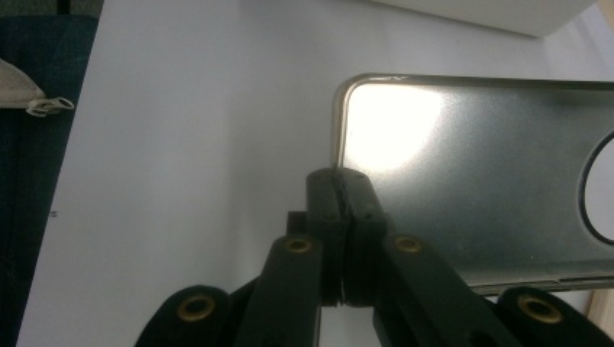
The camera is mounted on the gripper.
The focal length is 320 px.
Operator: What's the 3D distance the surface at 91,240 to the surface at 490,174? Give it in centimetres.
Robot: 17.1
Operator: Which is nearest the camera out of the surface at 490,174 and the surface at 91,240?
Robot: surface at 490,174
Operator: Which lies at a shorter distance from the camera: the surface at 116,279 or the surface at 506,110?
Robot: surface at 506,110
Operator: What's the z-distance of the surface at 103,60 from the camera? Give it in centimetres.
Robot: 18.0
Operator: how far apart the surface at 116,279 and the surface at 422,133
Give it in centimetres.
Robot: 14.6
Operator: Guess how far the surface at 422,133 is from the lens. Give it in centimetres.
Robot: 9.6
